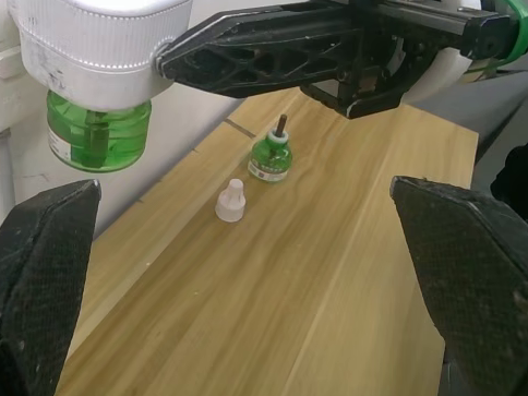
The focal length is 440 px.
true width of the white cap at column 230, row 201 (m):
0.026
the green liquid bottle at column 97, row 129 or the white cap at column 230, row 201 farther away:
white cap
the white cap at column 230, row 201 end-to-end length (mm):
42
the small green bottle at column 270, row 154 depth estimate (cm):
44.8
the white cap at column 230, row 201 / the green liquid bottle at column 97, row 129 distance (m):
0.246
